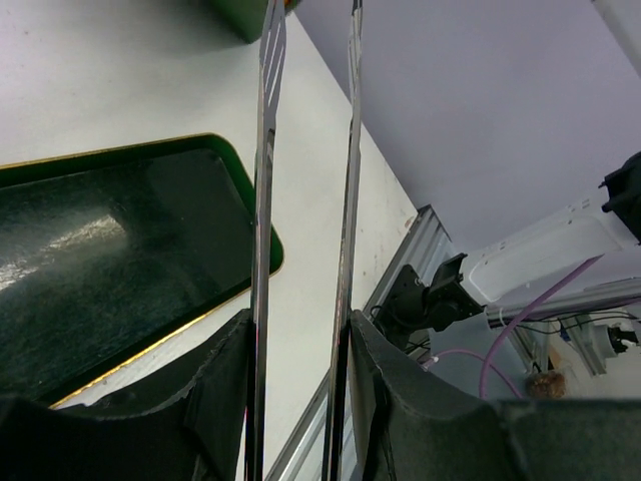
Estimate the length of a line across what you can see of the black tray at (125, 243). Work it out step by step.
Physical size: about 19.0 cm
Opposite edges: (104, 151), (137, 353)
Size in pixels = sqrt((137 - 104)^2 + (353 - 151)^2) = 205 px
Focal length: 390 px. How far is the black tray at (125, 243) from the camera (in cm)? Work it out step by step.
Distance = focal length * physical size / size in pixels = 390 * 19.0 / 205 = 36.1 cm
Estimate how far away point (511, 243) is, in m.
0.472
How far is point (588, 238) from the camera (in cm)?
40.8
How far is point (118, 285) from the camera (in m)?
0.354
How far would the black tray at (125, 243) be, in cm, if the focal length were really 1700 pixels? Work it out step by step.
Distance = focal length * physical size / size in pixels = 1700 * 19.0 / 205 = 157.6 cm
